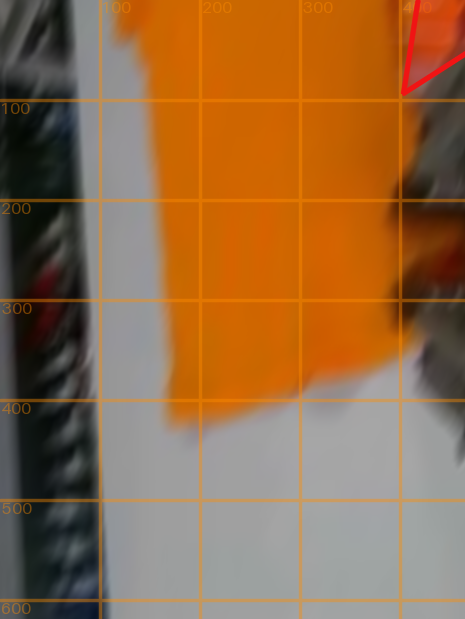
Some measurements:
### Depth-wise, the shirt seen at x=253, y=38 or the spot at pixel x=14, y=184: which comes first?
The nearer one is the shirt seen at x=253, y=38.

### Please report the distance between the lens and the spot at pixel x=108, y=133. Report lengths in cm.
Maybe 54.4 cm.

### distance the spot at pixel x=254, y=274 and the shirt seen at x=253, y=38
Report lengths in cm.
Looks like 13.5 cm.

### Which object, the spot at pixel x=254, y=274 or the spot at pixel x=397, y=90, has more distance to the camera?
Probably the spot at pixel x=254, y=274.

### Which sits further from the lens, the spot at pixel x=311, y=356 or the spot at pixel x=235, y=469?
The spot at pixel x=235, y=469 is further.

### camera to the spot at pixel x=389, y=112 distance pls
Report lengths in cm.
Roughly 26.8 cm.

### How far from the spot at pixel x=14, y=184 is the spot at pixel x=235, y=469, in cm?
106.7 cm or so.

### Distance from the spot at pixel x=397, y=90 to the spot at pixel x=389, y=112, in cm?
They're about 0.9 cm apart.

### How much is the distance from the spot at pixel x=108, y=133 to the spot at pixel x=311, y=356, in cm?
Best guess: 32.6 cm.

